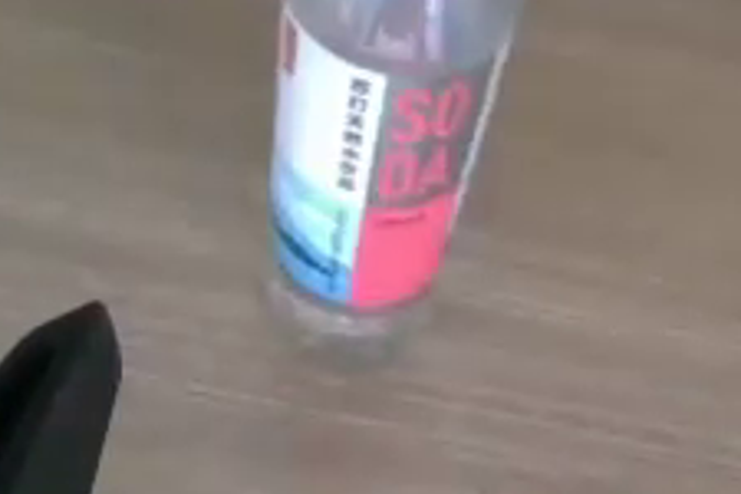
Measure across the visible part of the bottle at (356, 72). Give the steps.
Actual size ≈ 5.4 cm
Edge pixels: (277, 66), (497, 84)
Size in pixels = √((497 - 277)² + (84 - 66)²) = 221 px
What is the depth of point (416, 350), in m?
0.384
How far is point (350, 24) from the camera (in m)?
0.242
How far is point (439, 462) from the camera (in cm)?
36.4
